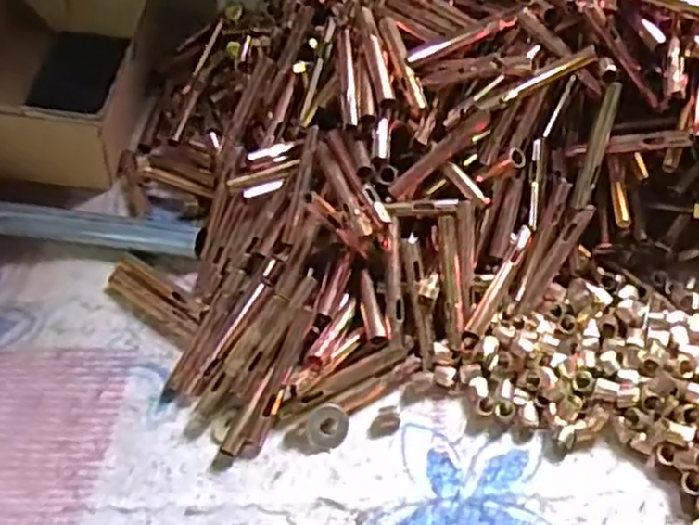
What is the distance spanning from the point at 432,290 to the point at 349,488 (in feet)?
0.404

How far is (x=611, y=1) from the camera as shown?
1.343 ft

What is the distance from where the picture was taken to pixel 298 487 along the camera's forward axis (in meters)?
0.417

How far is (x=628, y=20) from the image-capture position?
424 mm

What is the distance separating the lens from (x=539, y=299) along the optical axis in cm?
44.1

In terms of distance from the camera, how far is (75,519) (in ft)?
1.410

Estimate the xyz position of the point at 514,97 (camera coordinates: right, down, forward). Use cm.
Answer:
(11.3, -11.0, 44.9)

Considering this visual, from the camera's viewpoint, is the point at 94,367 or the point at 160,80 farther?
the point at 160,80

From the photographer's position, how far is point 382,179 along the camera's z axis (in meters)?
0.467

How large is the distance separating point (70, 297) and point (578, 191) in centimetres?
35.2

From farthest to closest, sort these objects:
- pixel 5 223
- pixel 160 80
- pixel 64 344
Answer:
pixel 160 80 → pixel 5 223 → pixel 64 344

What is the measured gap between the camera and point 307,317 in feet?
1.476

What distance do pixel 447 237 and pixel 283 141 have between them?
162 millimetres

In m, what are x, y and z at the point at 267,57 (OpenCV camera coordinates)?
(-0.057, -0.156, 0.539)

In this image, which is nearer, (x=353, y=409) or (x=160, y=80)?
(x=353, y=409)

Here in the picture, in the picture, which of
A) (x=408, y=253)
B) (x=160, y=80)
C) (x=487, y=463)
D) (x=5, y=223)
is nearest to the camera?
(x=487, y=463)

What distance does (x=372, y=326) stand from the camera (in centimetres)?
44.7

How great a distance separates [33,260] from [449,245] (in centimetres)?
30.9

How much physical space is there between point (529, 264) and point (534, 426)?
0.344 ft

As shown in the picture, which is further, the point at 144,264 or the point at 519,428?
the point at 144,264

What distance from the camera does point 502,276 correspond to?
442 mm

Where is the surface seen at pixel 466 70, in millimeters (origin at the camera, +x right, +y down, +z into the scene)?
(80, -127, 448)

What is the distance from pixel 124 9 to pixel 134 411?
0.338 metres
